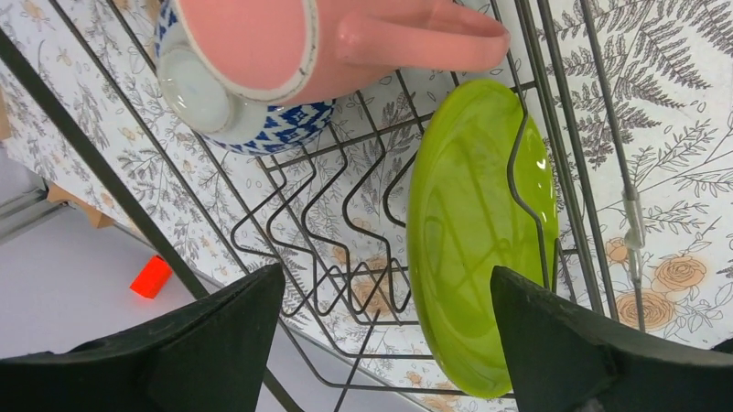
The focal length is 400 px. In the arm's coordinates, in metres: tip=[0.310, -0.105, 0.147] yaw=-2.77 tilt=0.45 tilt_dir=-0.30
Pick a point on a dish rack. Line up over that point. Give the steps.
Dish rack: pixel (543, 50)
Spot straight below the gripper: (463, 140)
Error right in the image ≈ 0.039 m
Error up in the image ≈ 0.058 m
Image right, in the arm's axes = (cos(yaw), sin(yaw)) = (cos(-2.77), sin(-2.77)) = (-0.932, -0.363)
Image up, in the arm's axes = (-sin(yaw), cos(yaw)) = (0.363, -0.932)
Move = error right * image right + error up * image up = 0.039 * (-0.932, -0.363) + 0.058 * (0.363, -0.932) = (-0.015, -0.068) m
Goal = tip + move = (0.310, -0.105) + (-0.015, -0.068) = (0.295, -0.173) m
Distance to move = sqrt((-0.015)^2 + (-0.068)^2) = 0.070 m
Lined up before the move (within 0.02 m)? 0.070 >= 0.02, so no
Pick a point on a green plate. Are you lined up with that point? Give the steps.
Green plate: pixel (472, 233)
Spot straight below the gripper: (463, 140)
Error right in the image ≈ 0.024 m
Error up in the image ≈ -0.009 m
Image right, in the arm's axes = (cos(yaw), sin(yaw)) = (cos(-2.77), sin(-2.77)) = (-0.932, -0.363)
Image up, in the arm's axes = (-sin(yaw), cos(yaw)) = (0.363, -0.932)
Move = error right * image right + error up * image up = 0.024 * (-0.932, -0.363) + (-0.009) * (0.363, -0.932) = (-0.026, 0.000) m
Goal = tip + move = (0.310, -0.105) + (-0.026, 0.000) = (0.284, -0.105) m
Distance to move = sqrt((-0.026)^2 + 0.000^2) = 0.026 m
Lined up (within 0.02 m)? 0.026 >= 0.02, so no
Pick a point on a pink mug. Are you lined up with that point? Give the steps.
Pink mug: pixel (295, 52)
Spot straight below the gripper: (463, 140)
Error right in the image ≈ -0.033 m
Error up in the image ≈ 0.074 m
Image right, in the arm's axes = (cos(yaw), sin(yaw)) = (cos(-2.77), sin(-2.77)) = (-0.932, -0.363)
Image up, in the arm's axes = (-sin(yaw), cos(yaw)) = (0.363, -0.932)
Move = error right * image right + error up * image up = -0.033 * (-0.932, -0.363) + 0.074 * (0.363, -0.932) = (0.058, -0.057) m
Goal = tip + move = (0.310, -0.105) + (0.058, -0.057) = (0.368, -0.162) m
Distance to move = sqrt(0.058^2 + (-0.057)^2) = 0.081 m
Lined up (within 0.02 m)? 0.081 >= 0.02, so no
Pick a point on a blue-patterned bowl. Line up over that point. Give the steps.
Blue-patterned bowl: pixel (254, 128)
Spot straight below the gripper: (463, 140)
Error right in the image ≈ -0.108 m
Error up in the image ≈ 0.017 m
Image right, in the arm's axes = (cos(yaw), sin(yaw)) = (cos(-2.77), sin(-2.77)) = (-0.932, -0.363)
Image up, in the arm's axes = (-sin(yaw), cos(yaw)) = (0.363, -0.932)
Move = error right * image right + error up * image up = -0.108 * (-0.932, -0.363) + 0.017 * (0.363, -0.932) = (0.107, 0.023) m
Goal = tip + move = (0.310, -0.105) + (0.107, 0.023) = (0.417, -0.082) m
Distance to move = sqrt(0.107^2 + 0.023^2) = 0.109 m
Lined up before the move (within 0.02 m)? 0.109 >= 0.02, so no
